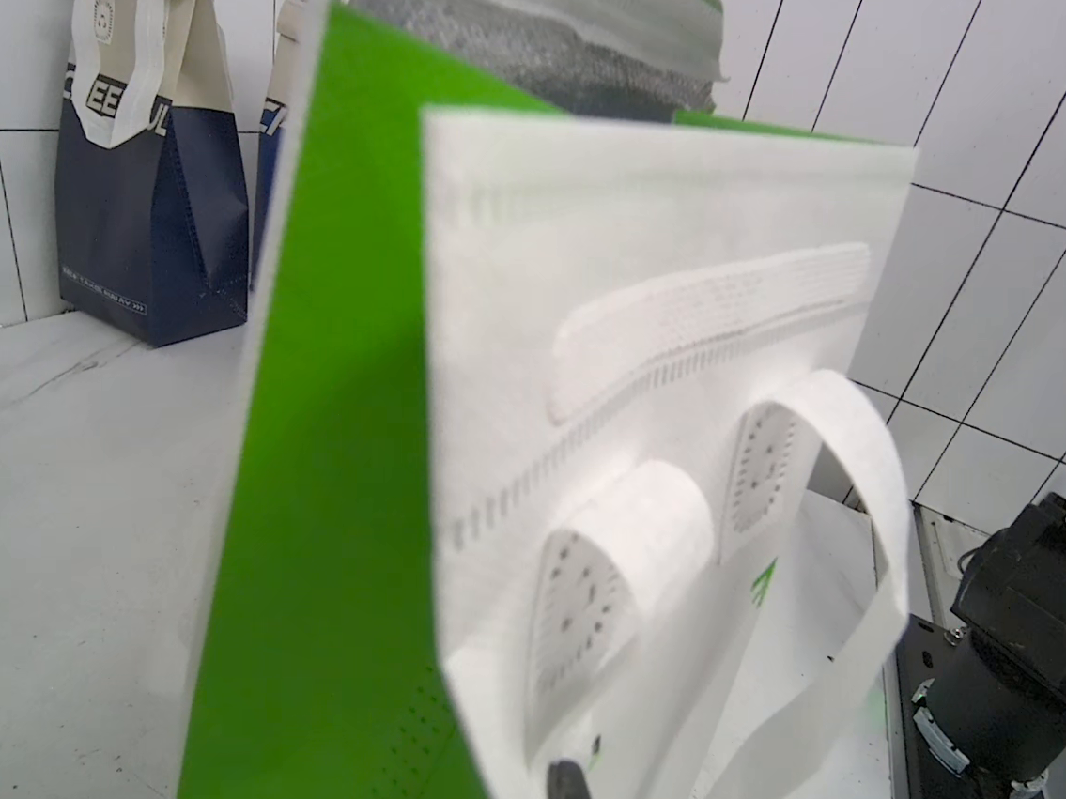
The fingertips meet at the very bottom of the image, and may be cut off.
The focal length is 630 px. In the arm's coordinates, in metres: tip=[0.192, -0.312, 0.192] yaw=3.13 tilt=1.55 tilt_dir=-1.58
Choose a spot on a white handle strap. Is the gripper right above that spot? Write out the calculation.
White handle strap: pixel (833, 404)
Where the gripper would land: (524, 790)
Error right in the image ~ 0.061 m
Error up in the image ~ 0.068 m
Image right, in the arm's axes = (cos(yaw), sin(yaw)) = (cos(3.13), sin(3.13)) = (-1.000, 0.012)
Image up, in the arm's axes = (-sin(yaw), cos(yaw)) = (-0.012, -1.000)
Move = error right * image right + error up * image up = 0.061 * (-1.000, 0.012) + 0.068 * (-0.012, -1.000) = (-0.062, -0.067) m
New position = tip + move = (0.192, -0.312) + (-0.062, -0.067) = (0.130, -0.379) m
Distance to move = sqrt((-0.062)**2 + (-0.067)**2) = 0.091 m
Lined up (within 0.02 m)? 0.091 >= 0.02, so no
